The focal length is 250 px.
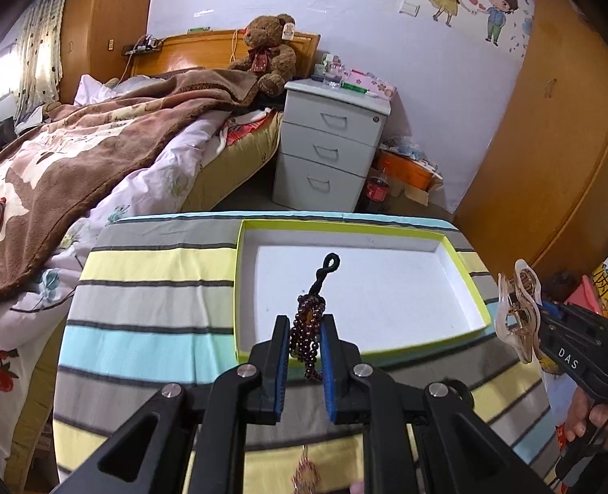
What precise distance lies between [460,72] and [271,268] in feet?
4.47

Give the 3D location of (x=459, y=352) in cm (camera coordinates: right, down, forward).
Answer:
(17.3, 11.4, 21.7)

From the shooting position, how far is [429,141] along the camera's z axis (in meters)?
1.12

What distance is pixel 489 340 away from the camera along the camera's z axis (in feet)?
0.76

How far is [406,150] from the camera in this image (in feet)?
3.65

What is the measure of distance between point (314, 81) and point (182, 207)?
2.576 ft

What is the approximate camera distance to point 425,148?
1.16 m

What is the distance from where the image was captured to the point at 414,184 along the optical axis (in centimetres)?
108.9

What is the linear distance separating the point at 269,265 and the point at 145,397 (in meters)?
0.17

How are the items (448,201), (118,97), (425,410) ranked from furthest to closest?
(448,201) → (118,97) → (425,410)

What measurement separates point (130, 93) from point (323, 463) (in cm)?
138.8

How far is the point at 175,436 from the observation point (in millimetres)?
43

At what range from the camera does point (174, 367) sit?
0.16 m

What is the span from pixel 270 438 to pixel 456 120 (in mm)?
1440

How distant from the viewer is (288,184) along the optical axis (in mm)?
1061

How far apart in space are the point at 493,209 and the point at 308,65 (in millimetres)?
1092

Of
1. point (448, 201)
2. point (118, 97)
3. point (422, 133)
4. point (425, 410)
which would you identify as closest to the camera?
point (425, 410)

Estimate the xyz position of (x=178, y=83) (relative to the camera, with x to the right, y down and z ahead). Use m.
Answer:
(-0.537, -0.714, 0.797)

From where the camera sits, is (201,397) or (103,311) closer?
(201,397)

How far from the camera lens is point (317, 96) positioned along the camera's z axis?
773 mm

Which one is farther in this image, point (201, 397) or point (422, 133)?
point (422, 133)

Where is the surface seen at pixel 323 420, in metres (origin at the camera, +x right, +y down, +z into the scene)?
(0.015, 0.133, 0.157)

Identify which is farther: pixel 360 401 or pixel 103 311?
pixel 103 311
